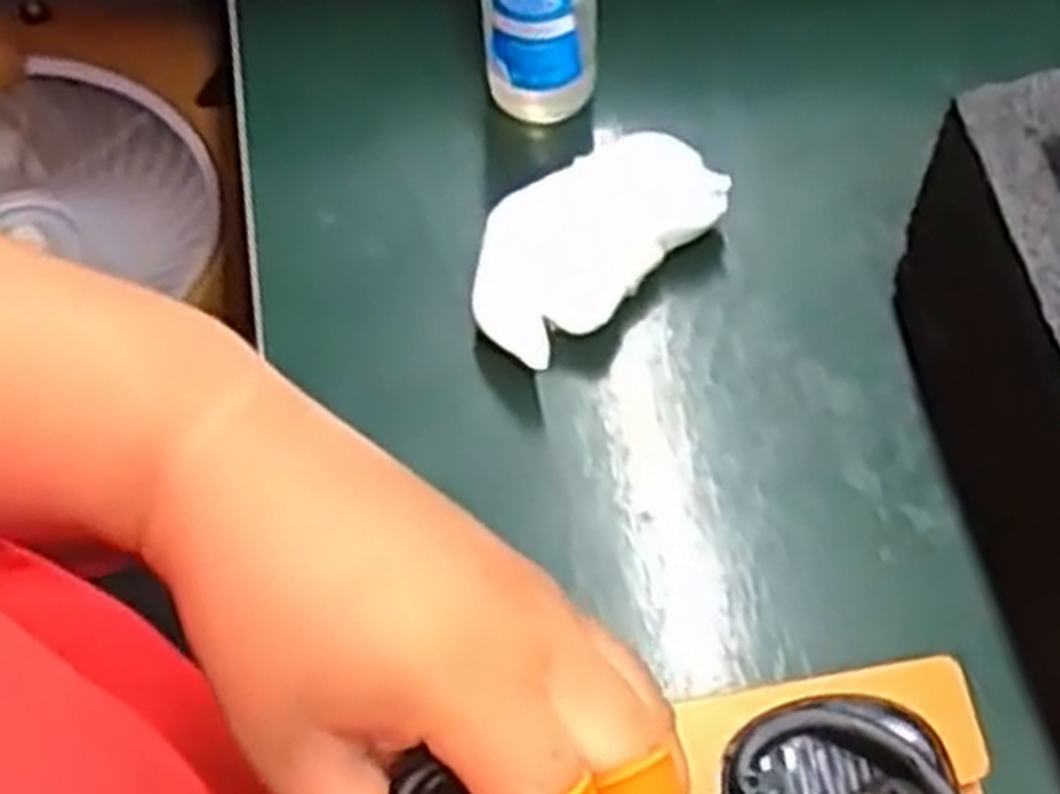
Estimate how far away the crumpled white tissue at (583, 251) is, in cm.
41.8
